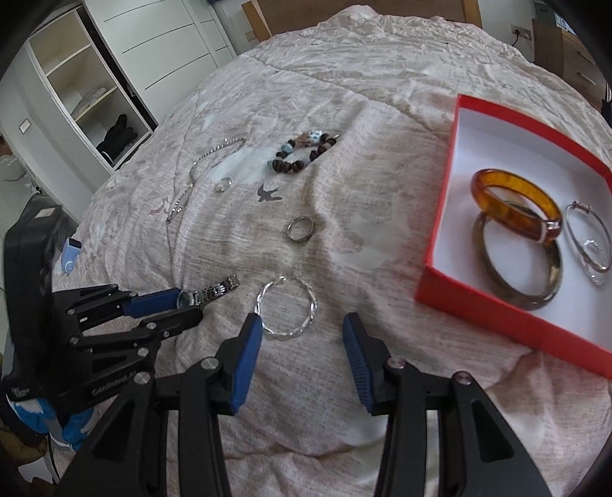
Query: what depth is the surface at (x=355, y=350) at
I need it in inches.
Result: 3.6 in
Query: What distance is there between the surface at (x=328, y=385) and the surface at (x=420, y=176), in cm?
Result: 15.0 cm
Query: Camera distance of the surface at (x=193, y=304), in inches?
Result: 6.4 in
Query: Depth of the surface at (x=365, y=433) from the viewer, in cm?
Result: 8.3 cm
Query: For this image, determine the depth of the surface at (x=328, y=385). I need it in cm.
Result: 10.2 cm
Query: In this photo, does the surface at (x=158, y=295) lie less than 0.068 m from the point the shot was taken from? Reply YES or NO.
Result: NO
